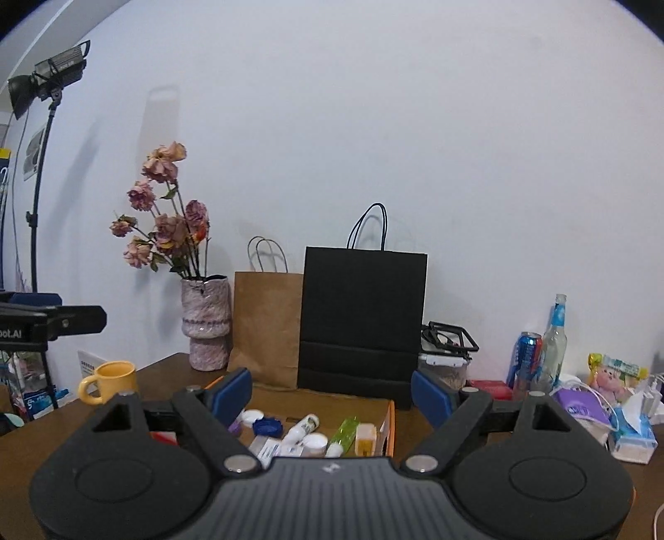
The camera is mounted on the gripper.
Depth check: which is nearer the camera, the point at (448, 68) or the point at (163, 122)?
point at (448, 68)
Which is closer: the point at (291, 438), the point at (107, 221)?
point at (291, 438)
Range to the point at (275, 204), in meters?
0.747
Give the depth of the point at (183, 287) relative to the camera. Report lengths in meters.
0.715
